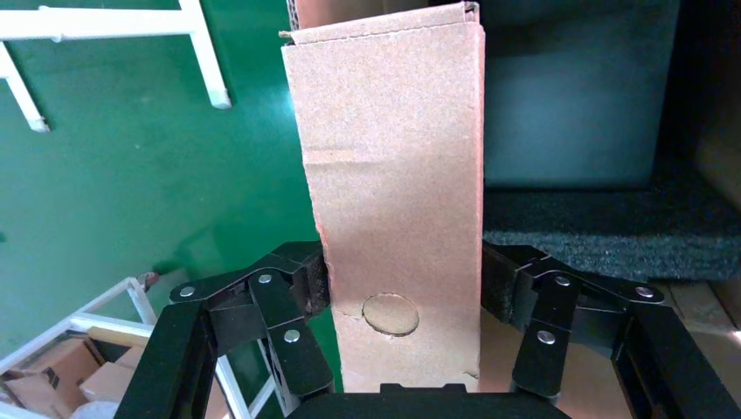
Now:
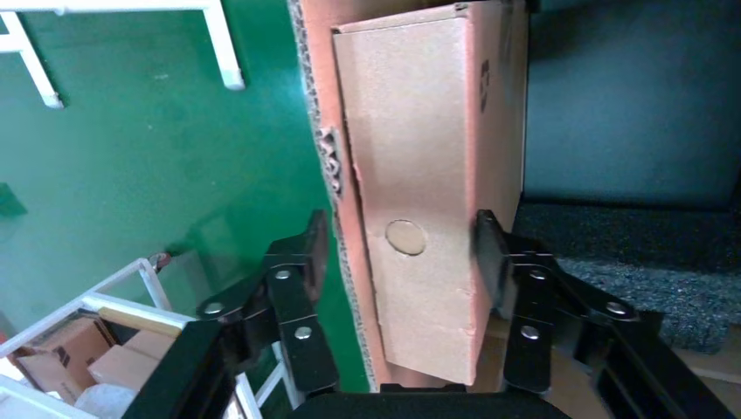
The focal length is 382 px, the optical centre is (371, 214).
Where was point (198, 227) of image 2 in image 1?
[186, 244]
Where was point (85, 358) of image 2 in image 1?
[74, 379]
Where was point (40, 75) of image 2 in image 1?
[25, 101]
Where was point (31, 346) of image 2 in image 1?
[18, 369]
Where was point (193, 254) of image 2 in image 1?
[181, 272]
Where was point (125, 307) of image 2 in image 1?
[115, 326]
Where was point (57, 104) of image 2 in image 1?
[43, 128]
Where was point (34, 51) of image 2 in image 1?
[21, 78]
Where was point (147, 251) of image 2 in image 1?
[134, 271]
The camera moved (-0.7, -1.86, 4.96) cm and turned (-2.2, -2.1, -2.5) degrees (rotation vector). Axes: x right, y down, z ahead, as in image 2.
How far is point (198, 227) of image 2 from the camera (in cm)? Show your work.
Match in image 1: (186, 244)
Lens distortion: small
Corrected for the turn = (186, 244) rotated by (2.2, 2.1, 2.5) degrees = (203, 221)
Shift in y = 221 - 227 = -6 px, too small to triangulate
Depth: about 128.6 cm
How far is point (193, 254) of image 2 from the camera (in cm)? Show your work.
Match in image 1: (181, 272)
Lens distortion: small
Corrected for the turn = (181, 272) rotated by (2.2, 2.1, 2.5) degrees = (197, 248)
Shift in y = 248 - 254 = -6 px, too small to triangulate
Depth: about 140.1 cm
